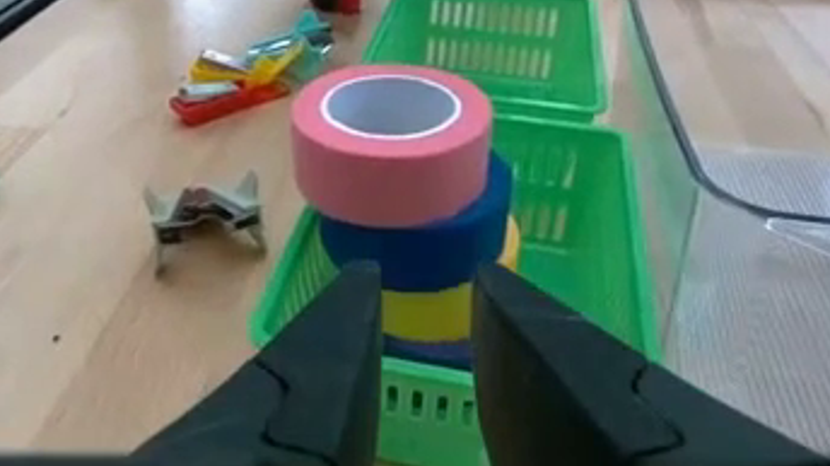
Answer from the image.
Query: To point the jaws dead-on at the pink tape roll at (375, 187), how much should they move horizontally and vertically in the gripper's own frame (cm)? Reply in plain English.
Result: To center the pink tape roll at (375, 187) on the tool axis, the gripper moves 0.7 cm to the left and 2.6 cm down.
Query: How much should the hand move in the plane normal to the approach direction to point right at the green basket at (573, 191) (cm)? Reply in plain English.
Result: The in-plane displacement from the gripper axis to the green basket at (573, 191) amounts to 7.9 cm to the right and 7.1 cm down.
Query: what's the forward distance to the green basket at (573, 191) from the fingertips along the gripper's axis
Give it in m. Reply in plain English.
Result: The approach depth from the fingertips to the green basket at (573, 191) is about 0.210 m.
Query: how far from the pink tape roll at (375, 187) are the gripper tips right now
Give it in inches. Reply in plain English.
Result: The distance separating the pink tape roll at (375, 187) from the fingertips is 4.3 in.
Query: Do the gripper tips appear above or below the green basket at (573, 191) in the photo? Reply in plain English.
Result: In the photo, the gripper tips are below the green basket at (573, 191).
